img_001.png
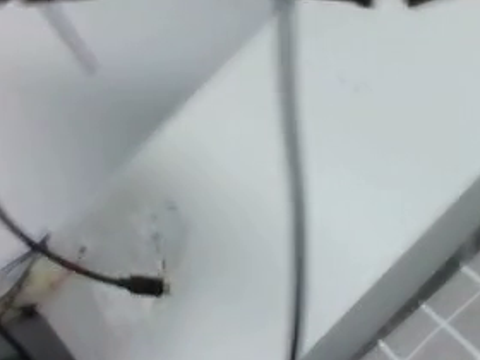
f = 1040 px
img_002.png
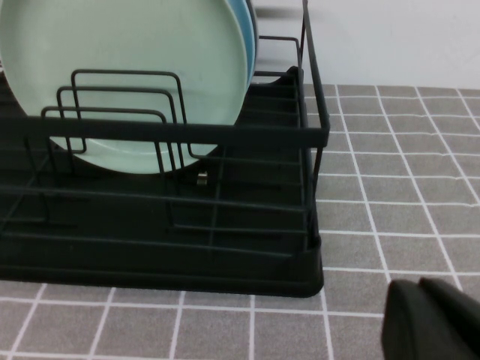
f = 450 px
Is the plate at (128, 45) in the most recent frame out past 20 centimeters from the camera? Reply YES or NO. YES
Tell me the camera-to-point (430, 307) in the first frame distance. 71.5 centimeters
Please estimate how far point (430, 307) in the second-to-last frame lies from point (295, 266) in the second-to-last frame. 17.0 centimeters
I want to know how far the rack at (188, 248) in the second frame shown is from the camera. 32.4 centimeters
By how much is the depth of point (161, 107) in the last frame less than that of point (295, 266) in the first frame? 47.8 centimeters
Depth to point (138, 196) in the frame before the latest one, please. 122.7 centimeters
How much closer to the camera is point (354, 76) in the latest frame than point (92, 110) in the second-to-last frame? 77.4 centimeters
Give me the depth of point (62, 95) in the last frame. 37.6 centimeters
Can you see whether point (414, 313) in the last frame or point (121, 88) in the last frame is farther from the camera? Point (121, 88) in the last frame
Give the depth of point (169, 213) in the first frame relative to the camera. 113.0 centimeters
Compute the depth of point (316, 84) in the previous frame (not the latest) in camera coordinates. 109.6 centimeters
